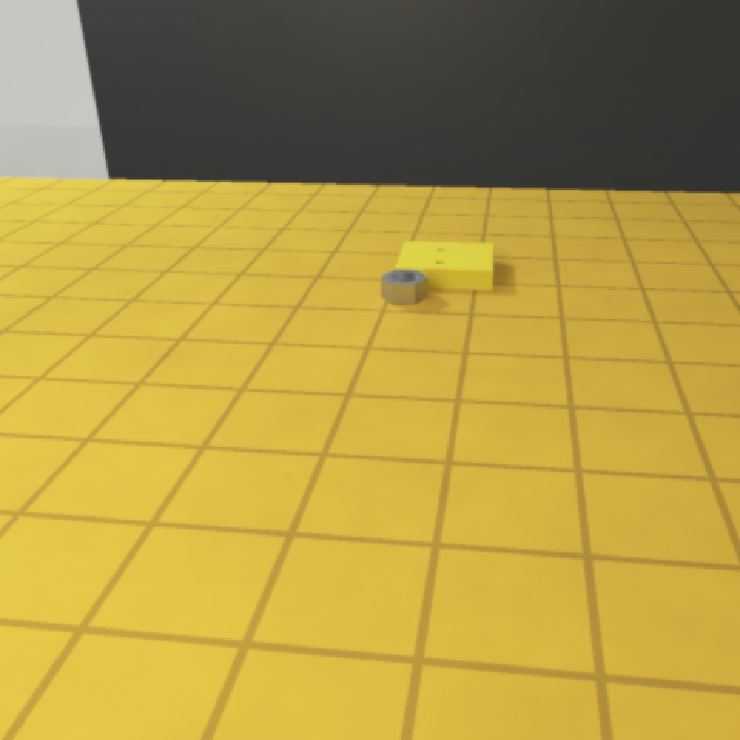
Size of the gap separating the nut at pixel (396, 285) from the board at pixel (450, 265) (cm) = 0.4
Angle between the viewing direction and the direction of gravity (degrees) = 63
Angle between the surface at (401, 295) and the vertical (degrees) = 0
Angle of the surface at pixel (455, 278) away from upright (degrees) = 1
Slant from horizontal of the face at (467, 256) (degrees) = 0
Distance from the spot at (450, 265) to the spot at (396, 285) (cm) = 4.7
